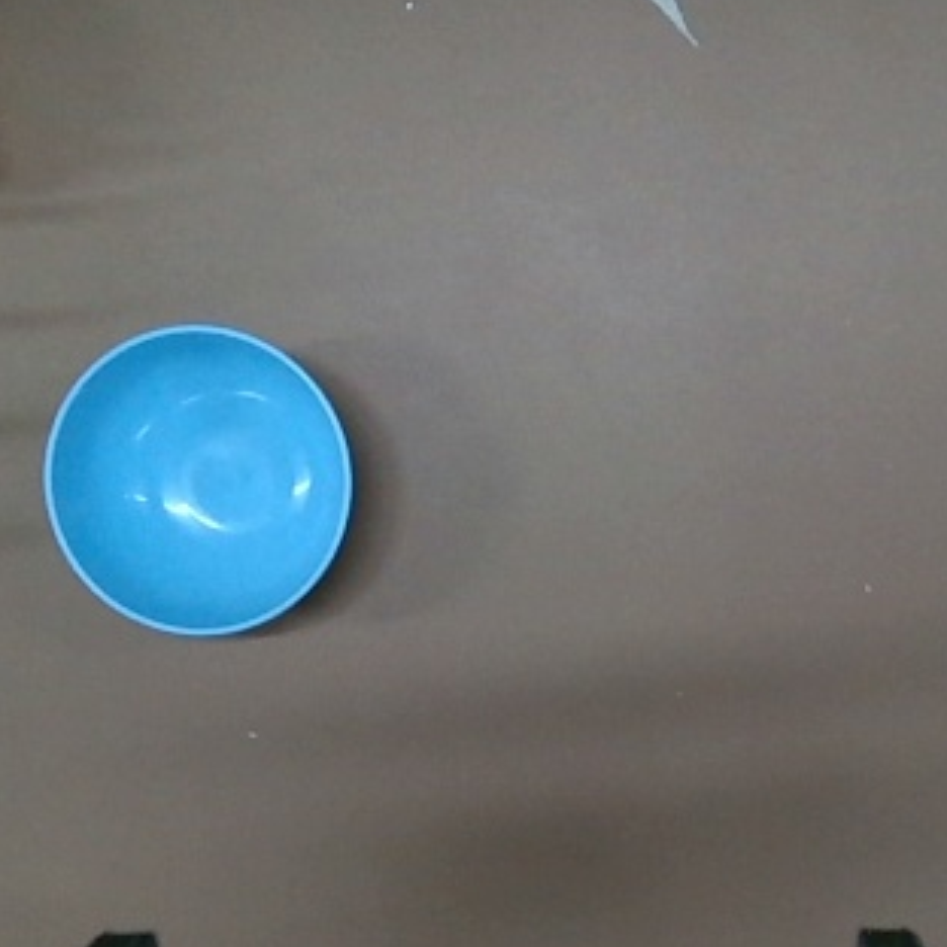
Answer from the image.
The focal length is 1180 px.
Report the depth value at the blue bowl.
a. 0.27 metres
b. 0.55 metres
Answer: b
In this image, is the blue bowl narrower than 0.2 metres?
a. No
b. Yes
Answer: b
